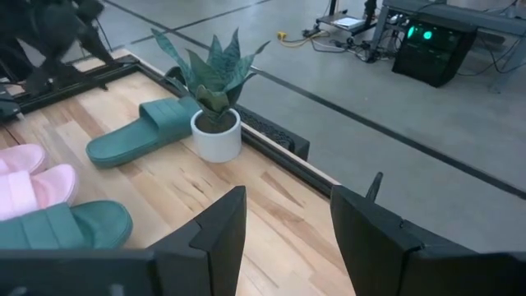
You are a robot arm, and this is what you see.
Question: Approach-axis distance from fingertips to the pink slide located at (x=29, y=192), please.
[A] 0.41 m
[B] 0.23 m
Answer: B

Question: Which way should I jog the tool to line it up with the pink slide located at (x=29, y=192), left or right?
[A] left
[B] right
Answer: A

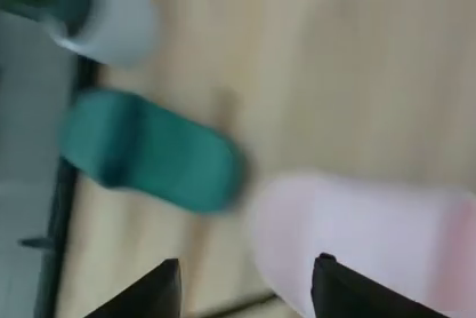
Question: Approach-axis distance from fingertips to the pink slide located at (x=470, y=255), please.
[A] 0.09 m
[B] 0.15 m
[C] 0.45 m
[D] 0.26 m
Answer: A

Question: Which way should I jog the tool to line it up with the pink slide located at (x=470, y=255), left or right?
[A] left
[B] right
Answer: B

